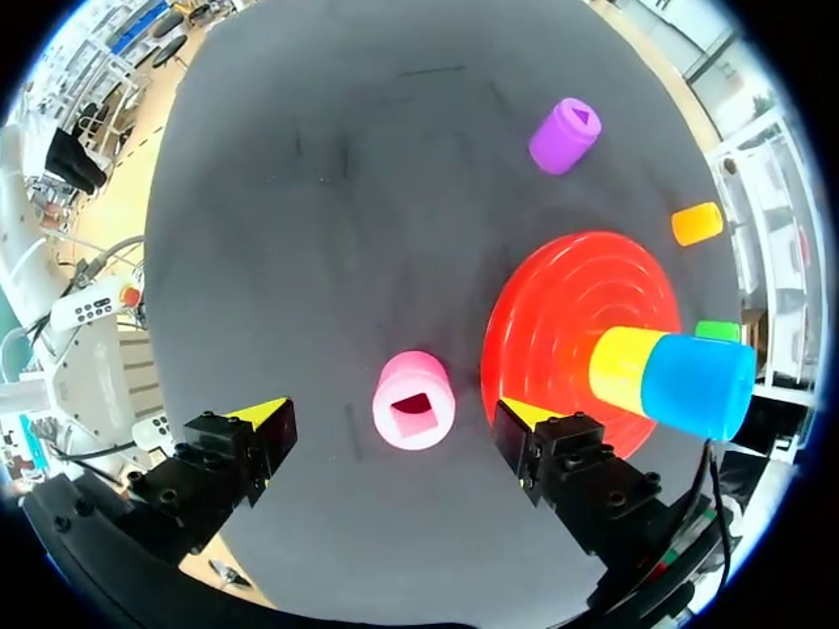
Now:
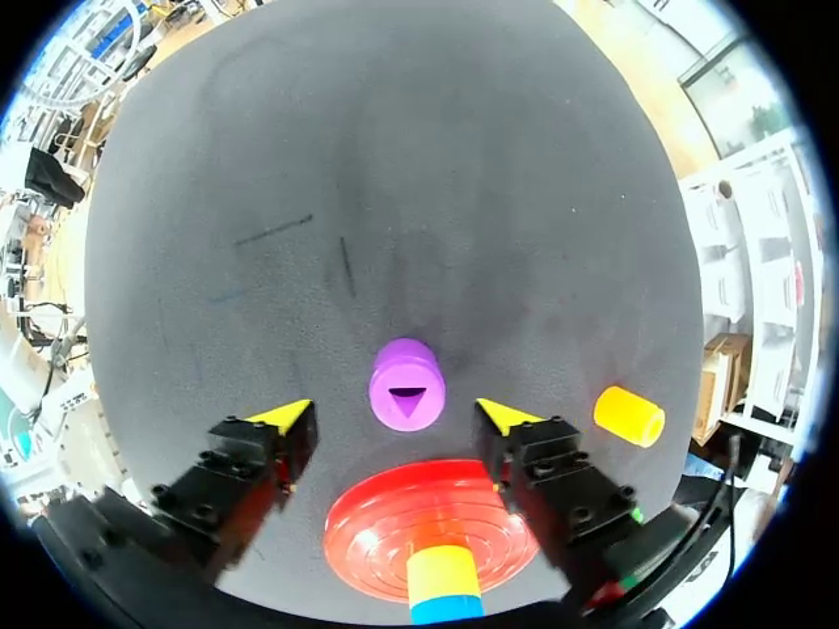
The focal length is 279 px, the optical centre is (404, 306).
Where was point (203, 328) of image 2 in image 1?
[361, 121]
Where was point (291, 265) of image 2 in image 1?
[456, 85]
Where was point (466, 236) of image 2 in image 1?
[565, 93]
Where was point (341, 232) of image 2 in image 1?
[490, 76]
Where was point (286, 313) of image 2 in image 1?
[455, 109]
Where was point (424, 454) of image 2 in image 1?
[577, 223]
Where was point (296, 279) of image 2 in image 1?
[462, 92]
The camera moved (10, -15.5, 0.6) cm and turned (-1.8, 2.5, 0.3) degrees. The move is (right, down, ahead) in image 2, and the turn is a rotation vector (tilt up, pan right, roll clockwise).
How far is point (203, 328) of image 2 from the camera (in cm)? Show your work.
Match in image 1: (361, 121)
Lens distortion: too large to triangulate
Depth ~ 15.6 cm
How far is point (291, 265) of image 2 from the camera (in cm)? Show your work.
Match in image 1: (456, 85)
Lens distortion: too large to triangulate
Depth ~ 15.5 cm
